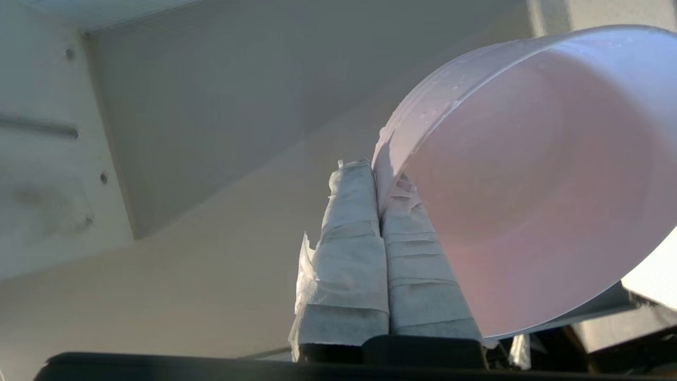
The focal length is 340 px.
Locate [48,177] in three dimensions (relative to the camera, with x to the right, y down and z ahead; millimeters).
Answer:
(-332, -17, 385)

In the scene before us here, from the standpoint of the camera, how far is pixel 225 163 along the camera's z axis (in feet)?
1.59

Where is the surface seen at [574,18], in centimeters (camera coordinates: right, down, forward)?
(33.3, -24.7, 48.4)

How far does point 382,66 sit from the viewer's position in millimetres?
488

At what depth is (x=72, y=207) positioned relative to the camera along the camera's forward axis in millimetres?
407

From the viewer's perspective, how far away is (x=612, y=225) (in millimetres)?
175

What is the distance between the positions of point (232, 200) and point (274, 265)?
110 mm

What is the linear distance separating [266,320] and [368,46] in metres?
0.42

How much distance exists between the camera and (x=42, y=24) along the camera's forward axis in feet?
1.39

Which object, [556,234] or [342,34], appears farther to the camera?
[342,34]

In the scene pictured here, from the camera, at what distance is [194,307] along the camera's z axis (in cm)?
48.9

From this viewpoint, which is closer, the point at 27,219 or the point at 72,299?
the point at 27,219

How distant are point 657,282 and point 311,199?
0.49 m

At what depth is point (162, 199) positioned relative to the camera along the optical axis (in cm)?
48.4

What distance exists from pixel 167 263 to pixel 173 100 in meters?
0.23

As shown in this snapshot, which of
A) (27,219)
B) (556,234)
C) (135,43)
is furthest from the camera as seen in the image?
(135,43)

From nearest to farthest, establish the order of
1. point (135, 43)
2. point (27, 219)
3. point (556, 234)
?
1. point (556, 234)
2. point (27, 219)
3. point (135, 43)

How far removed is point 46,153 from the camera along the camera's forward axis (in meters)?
0.39

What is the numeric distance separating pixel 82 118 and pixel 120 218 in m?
0.14

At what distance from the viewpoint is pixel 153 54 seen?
483 mm

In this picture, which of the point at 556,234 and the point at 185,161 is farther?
the point at 185,161

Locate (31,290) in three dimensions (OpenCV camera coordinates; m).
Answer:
(-0.437, 0.140, 0.481)

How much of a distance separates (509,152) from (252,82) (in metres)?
0.39
